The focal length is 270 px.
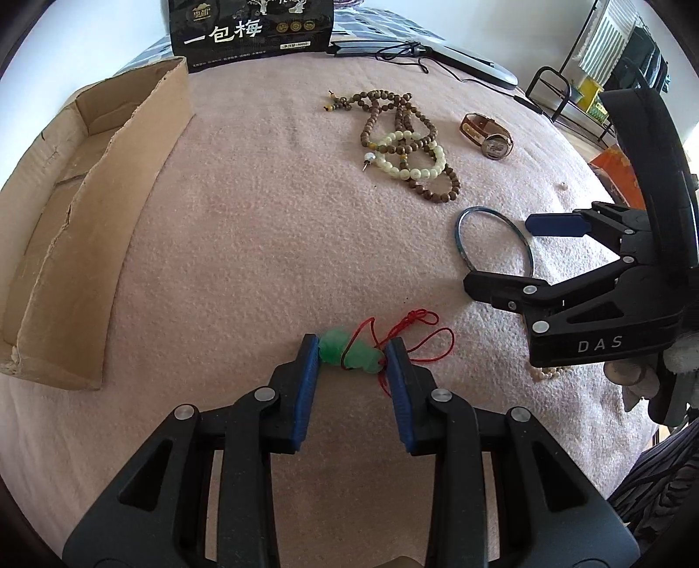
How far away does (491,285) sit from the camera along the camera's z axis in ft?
0.431

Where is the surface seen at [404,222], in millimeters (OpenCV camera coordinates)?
(33, -33, 162)

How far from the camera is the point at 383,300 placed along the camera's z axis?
13.8 centimetres

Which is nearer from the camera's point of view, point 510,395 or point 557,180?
point 510,395

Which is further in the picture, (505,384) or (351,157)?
(351,157)

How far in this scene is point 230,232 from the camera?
0.142m

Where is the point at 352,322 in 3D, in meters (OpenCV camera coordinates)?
(0.001, 0.023, 0.130)

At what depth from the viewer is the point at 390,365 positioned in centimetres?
10.1

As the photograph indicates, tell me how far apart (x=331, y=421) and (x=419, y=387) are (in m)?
0.049

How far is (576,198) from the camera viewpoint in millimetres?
234

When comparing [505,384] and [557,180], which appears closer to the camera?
[505,384]

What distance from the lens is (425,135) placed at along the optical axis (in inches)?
8.51

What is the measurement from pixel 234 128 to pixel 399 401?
8.89 inches

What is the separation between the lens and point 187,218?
14.2 cm

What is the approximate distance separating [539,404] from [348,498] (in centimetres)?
12.3

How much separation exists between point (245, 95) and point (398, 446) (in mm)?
315

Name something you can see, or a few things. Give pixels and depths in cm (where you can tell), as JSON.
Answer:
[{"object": "bangle", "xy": [463, 244]}, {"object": "torn cardboard box", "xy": [88, 219]}, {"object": "red cord", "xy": [412, 316]}, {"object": "green jade pendant", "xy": [350, 355], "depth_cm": 11.7}]

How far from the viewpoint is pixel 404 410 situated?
2.96 inches
